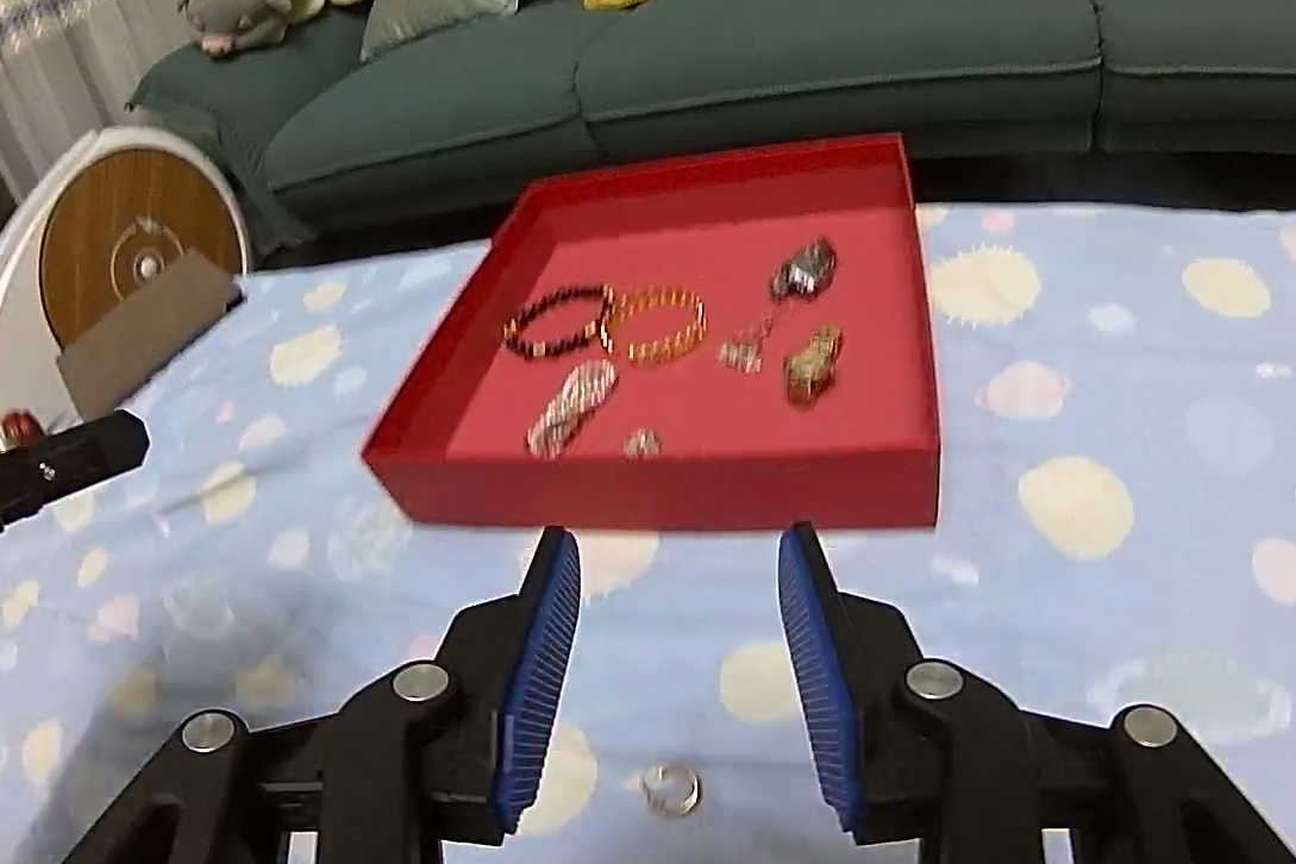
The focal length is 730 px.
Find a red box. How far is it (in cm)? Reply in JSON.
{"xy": [712, 225], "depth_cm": 46.3}
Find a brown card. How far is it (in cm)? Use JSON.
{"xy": [163, 317], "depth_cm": 59.2}
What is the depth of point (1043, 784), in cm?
5.7
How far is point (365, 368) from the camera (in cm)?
45.2
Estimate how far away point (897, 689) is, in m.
0.073
